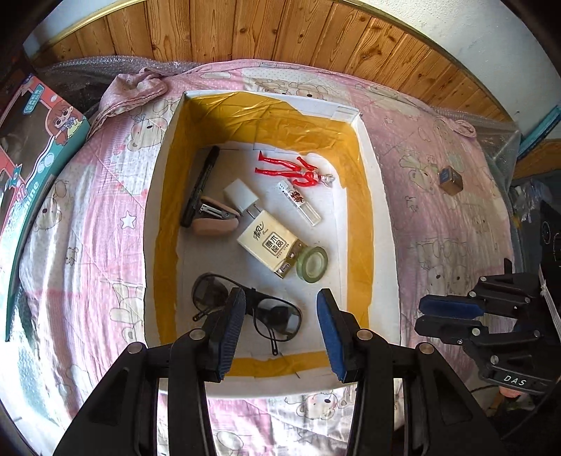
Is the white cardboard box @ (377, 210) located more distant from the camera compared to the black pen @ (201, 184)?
nope
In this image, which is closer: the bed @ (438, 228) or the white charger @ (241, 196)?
the white charger
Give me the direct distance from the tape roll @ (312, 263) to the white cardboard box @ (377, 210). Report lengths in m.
0.109 meters
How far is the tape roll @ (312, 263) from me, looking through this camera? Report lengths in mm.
276 millimeters
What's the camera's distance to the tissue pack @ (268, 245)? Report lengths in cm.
26.3 centimeters
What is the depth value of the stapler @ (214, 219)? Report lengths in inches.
10.3 inches
